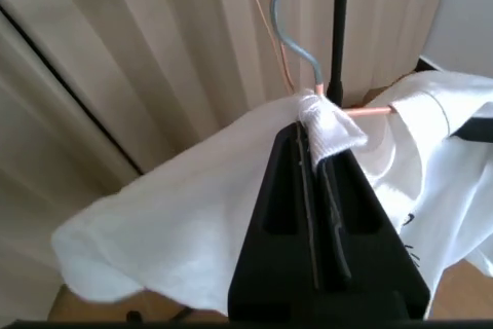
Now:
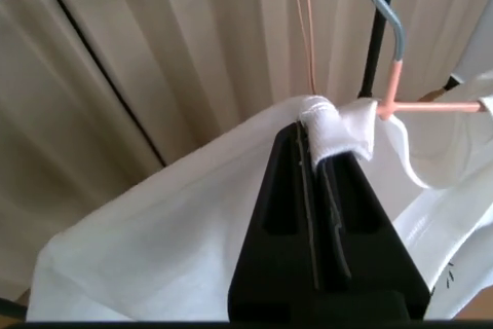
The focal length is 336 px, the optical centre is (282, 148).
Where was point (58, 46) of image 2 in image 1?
[15, 67]
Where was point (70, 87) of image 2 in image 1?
[34, 109]
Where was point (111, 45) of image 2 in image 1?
[73, 61]
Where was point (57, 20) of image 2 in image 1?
[10, 39]
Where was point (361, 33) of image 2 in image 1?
[327, 25]
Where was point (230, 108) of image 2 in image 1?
[205, 113]
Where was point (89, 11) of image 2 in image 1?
[45, 28]
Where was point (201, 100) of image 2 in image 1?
[175, 108]
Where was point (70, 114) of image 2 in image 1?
[38, 137]
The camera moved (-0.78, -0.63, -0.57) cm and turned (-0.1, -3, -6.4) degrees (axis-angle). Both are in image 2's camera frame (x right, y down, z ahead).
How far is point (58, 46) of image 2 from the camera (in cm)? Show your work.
Same point in image 1: (15, 67)
Lens distortion: small
Corrected for the turn = (15, 67) rotated by (0.1, 3, 6.4) degrees = (53, 42)
Parallax in x = 53 − 58 = -5 px, too small to triangulate
Estimated depth ≈ 70.1 cm
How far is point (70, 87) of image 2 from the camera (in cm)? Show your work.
Same point in image 1: (34, 109)
Lens distortion: small
Corrected for the turn = (34, 109) rotated by (0.1, 3, 6.4) degrees = (66, 84)
Parallax in x = 66 − 70 = -4 px, too small to triangulate
Estimated depth ≈ 77.6 cm
